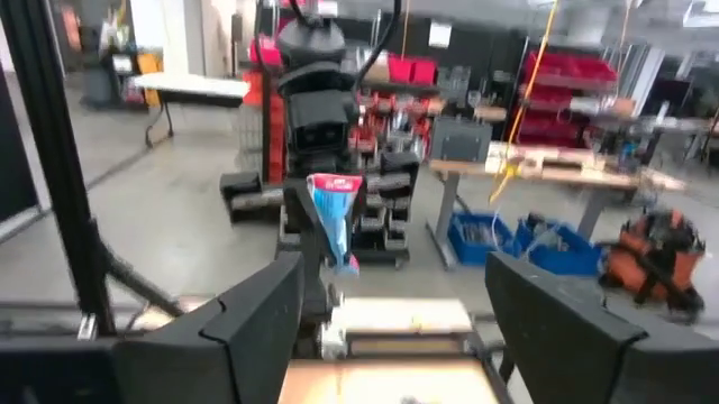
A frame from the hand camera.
Q: Would you say the held bar seen at (335,219) or the spot at (539,164) is farther from the camera?
A: The spot at (539,164).
Q: Report the point-to-point distance between the spot at (133,330) and the held bar seen at (335,219).
A: About 0.65 m, straight-line.
Q: Of the spot at (566,65) and the spot at (669,212), which has the smaller depth?
A: The spot at (669,212) is nearer.
Q: Let me know the depth of the spot at (133,330).
A: Depth: 0.72 m.
Q: Estimate how far from the lens the spot at (119,196) is.
A: Around 3.05 m.
